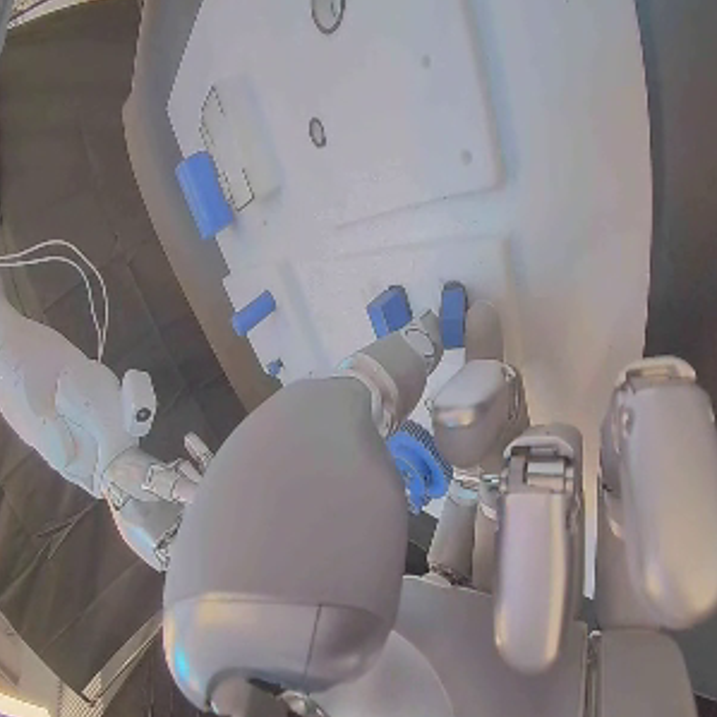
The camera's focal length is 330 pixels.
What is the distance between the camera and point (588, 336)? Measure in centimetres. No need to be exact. 10cm
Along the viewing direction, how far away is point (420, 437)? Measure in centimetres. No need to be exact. 22cm
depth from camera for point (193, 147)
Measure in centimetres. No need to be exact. 28cm
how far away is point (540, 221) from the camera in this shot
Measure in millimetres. 99mm
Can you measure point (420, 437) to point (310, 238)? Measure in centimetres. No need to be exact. 13cm
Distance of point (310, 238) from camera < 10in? Yes
